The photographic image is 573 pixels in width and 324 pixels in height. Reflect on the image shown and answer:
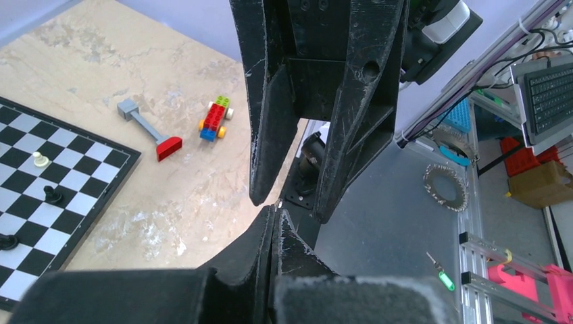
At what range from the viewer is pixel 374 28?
12.6cm

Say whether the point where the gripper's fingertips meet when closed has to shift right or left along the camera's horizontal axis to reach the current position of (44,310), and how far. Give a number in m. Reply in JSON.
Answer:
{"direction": "left", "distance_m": 0.018}

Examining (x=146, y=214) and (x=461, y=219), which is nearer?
(x=146, y=214)

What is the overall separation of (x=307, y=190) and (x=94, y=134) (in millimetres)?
472

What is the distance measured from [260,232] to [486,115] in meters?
1.535

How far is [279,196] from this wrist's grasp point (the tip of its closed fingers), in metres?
0.543

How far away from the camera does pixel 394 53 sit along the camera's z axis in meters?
0.146

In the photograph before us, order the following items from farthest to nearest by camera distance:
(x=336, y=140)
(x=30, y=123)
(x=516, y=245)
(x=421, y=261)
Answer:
(x=516, y=245) > (x=421, y=261) > (x=30, y=123) > (x=336, y=140)

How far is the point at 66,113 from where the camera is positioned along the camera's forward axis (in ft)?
2.016

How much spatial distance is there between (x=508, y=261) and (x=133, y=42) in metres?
1.188

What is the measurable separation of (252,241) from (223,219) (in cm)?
54.1

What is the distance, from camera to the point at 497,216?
2205 millimetres

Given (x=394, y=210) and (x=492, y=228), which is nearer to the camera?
(x=394, y=210)

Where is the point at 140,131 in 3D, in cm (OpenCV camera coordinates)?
(-34.0, -7.5, 65.0)

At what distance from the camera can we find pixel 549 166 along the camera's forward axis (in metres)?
2.246

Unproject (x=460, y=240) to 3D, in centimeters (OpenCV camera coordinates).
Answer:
(47.0, 21.1, 80.0)

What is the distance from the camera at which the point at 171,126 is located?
68.4cm

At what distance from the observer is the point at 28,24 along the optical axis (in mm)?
697

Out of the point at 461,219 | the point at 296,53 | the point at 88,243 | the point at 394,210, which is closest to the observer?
the point at 296,53

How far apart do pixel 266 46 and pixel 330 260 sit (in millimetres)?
573

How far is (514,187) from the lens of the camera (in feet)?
7.958

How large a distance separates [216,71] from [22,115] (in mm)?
440

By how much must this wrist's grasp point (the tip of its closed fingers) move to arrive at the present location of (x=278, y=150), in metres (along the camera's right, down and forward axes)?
(0.000, -0.033, 0.030)

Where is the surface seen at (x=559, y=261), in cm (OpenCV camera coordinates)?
(197.2, 71.2, 211.1)

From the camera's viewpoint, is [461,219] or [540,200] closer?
[461,219]

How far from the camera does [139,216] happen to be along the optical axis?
559mm

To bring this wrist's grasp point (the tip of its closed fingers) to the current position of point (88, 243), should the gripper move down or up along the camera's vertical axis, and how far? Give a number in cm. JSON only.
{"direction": "down", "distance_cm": 11.5}
